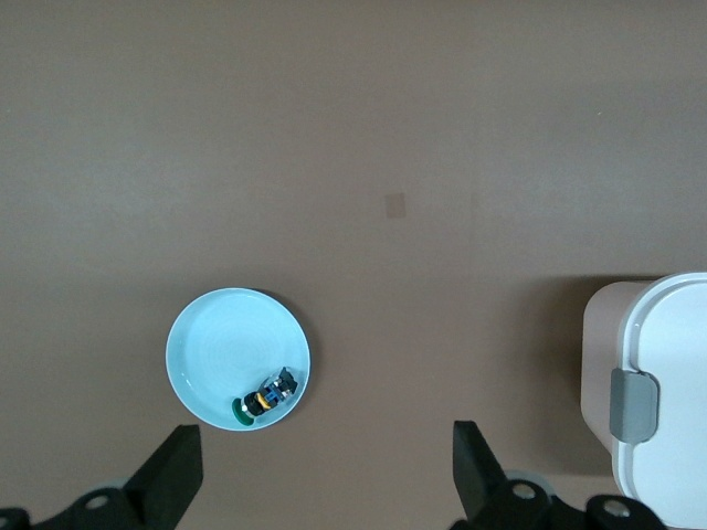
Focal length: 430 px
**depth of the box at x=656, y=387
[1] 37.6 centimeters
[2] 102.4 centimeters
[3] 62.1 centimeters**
[1] 37.6 centimeters

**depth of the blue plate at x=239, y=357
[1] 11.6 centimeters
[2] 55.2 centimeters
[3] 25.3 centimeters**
[2] 55.2 centimeters

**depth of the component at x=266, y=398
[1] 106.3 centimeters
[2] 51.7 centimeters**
[2] 51.7 centimeters

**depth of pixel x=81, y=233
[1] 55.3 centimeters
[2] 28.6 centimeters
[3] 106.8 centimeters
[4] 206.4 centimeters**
[1] 55.3 centimeters

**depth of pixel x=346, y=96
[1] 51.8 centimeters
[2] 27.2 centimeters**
[1] 51.8 centimeters

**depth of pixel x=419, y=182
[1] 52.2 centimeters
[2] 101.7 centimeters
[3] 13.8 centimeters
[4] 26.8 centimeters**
[1] 52.2 centimeters

